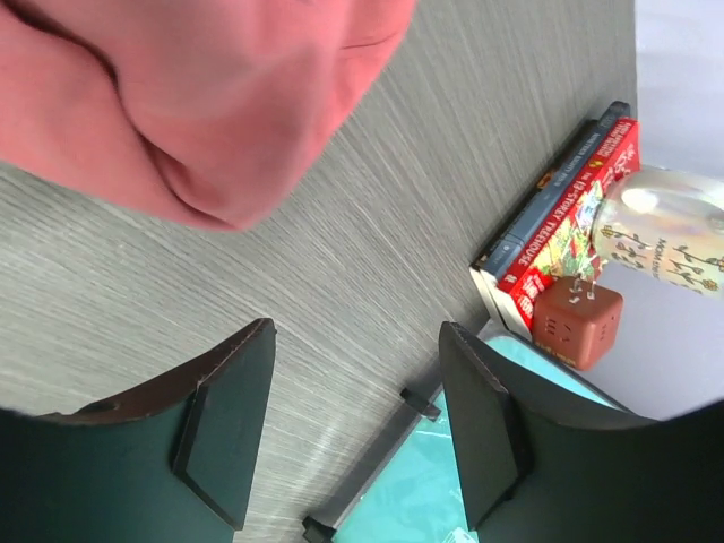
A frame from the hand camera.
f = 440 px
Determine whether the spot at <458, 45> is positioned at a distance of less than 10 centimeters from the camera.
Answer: no
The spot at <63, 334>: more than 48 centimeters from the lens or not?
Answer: no
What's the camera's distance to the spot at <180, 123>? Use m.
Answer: It's roughly 0.179 meters from the lens.
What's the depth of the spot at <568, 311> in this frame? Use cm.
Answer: Roughly 37.6 centimeters from the viewpoint.
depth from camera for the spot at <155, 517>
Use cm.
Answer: Somewhere near 6.9 centimeters.
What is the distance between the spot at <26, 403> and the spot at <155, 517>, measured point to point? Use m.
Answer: Straight line: 0.187 meters.
